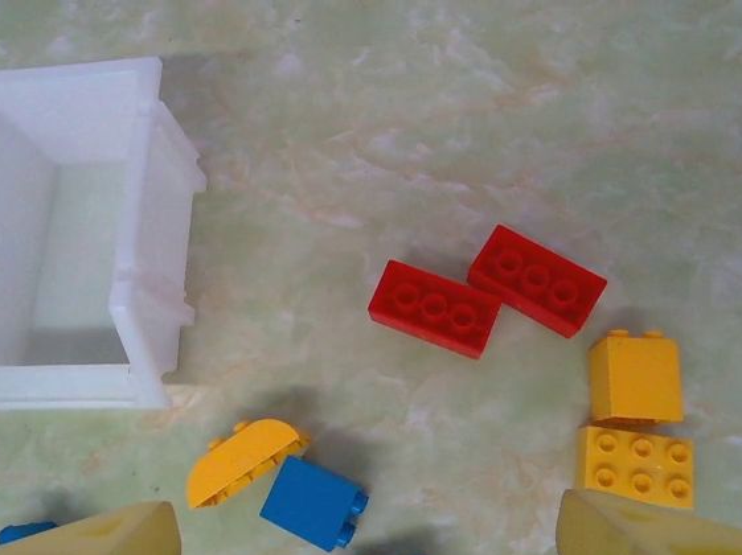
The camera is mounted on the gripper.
Question: From the wrist camera, does the yellow brick seen at [636, 383] show up left or right of the gripper?
(1) left (2) right
Answer: 2

Question: From the wrist camera, does the blue lego seen at [310, 502] show up left or right of the gripper?
(1) left (2) right
Answer: 1

Question: From the wrist camera, does the curved orange lego seen at [240, 459] show up left or right of the gripper?
(1) left (2) right
Answer: 1

